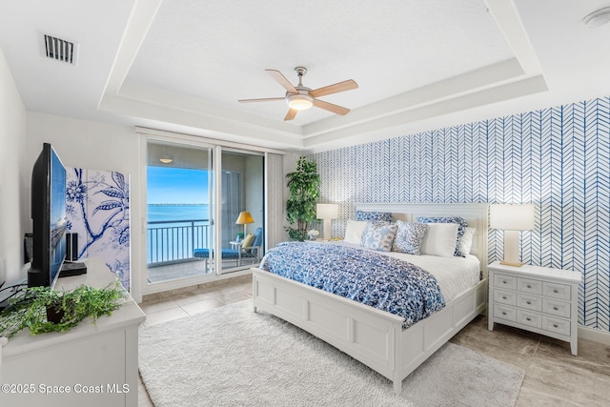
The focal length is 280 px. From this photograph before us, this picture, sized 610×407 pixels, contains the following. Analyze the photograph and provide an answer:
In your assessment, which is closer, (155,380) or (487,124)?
(155,380)

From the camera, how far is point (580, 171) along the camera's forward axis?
2910 mm

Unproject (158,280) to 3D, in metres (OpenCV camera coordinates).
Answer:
(-2.24, 1.18, 4.31)

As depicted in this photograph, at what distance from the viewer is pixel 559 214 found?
3.04 m

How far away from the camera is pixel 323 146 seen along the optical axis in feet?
17.0

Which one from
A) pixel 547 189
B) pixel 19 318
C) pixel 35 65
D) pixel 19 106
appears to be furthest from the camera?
pixel 547 189

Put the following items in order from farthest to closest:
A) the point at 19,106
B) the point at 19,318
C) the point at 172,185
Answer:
the point at 172,185
the point at 19,106
the point at 19,318

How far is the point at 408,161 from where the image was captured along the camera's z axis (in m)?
4.38

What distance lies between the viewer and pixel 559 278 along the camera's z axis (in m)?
2.64

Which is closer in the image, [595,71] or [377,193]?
[595,71]

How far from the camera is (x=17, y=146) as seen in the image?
2492 mm

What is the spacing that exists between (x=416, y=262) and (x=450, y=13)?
2227 millimetres

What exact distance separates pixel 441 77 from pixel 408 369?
2.93m

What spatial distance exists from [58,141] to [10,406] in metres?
3.28

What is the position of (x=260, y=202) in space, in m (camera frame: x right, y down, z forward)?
(-0.86, -0.02, 5.48)

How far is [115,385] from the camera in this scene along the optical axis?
4.13ft

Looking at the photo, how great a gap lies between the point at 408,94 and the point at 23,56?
144 inches

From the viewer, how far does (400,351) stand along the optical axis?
2055mm

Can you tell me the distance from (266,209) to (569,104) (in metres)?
4.42

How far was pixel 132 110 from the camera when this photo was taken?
3373 millimetres

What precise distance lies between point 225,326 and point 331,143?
3.31 metres

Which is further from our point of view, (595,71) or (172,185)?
(172,185)

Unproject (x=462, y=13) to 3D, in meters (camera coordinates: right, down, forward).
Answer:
(1.16, -1.40, 2.08)
